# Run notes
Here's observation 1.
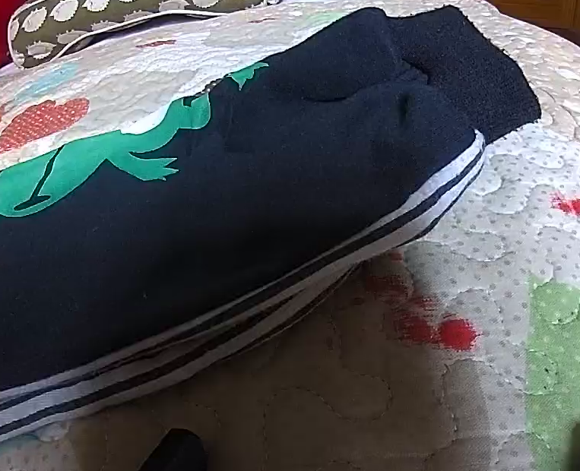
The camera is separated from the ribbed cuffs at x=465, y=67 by 132 mm.
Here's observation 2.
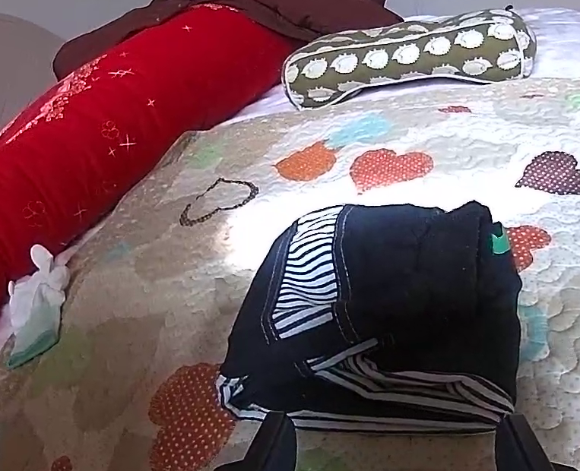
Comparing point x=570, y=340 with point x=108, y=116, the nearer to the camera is point x=570, y=340.
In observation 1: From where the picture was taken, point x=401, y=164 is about 121 mm away.
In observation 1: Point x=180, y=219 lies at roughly 160 mm from the camera.
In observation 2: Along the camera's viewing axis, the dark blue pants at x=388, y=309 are 224 mm out.
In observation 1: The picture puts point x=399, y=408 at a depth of 105 mm.
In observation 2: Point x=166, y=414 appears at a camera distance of 290 mm.
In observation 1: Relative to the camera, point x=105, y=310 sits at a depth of 132 mm.
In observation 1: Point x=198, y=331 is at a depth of 109 mm.
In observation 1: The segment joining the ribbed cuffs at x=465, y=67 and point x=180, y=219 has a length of 106 mm.
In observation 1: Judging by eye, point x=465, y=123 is 121 mm from the camera.
